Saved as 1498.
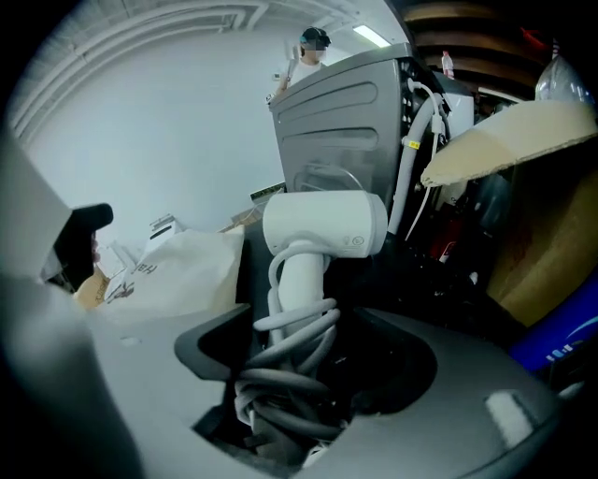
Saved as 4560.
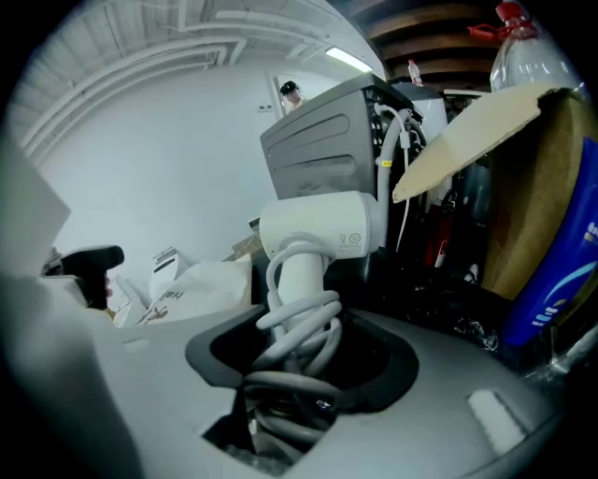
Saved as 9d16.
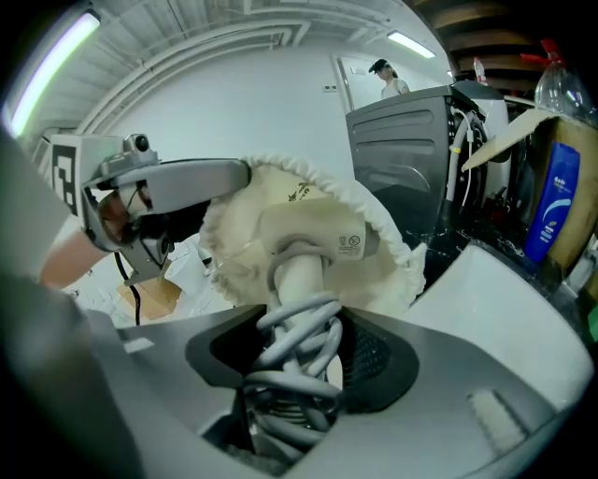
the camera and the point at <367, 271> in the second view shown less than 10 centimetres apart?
no
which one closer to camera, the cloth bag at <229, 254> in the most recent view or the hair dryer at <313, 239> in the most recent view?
Should be the hair dryer.
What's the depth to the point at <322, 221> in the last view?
11.0 centimetres from the camera.
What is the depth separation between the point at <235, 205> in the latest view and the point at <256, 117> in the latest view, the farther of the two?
It's 127.4 centimetres farther away.
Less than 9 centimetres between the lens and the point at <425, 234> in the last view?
no
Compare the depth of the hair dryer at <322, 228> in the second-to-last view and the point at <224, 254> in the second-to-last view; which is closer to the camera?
The hair dryer at <322, 228> in the second-to-last view is closest.
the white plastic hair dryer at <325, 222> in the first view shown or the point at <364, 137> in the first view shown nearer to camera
The white plastic hair dryer at <325, 222> in the first view shown is closest.
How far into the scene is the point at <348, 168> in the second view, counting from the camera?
Around 31.2 centimetres.
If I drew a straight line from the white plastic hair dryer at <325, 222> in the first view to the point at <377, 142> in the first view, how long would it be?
Roughly 24.4 centimetres in a straight line.
